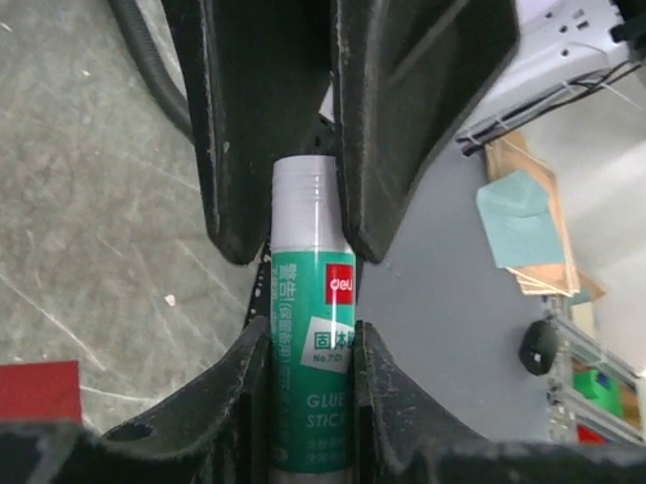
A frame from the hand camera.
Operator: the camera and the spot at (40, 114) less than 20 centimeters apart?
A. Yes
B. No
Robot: B
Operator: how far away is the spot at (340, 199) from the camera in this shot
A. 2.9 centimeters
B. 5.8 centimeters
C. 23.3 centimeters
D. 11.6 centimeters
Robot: D
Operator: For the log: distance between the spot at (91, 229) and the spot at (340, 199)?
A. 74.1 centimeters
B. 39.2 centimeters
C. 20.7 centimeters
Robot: B
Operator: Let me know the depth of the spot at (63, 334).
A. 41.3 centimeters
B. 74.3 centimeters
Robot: A
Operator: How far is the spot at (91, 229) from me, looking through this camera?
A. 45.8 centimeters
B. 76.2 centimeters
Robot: A
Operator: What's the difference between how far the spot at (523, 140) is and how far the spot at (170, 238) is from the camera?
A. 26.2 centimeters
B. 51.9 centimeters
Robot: B
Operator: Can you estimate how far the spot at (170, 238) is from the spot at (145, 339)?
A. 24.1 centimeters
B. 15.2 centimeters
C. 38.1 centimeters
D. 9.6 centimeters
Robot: D
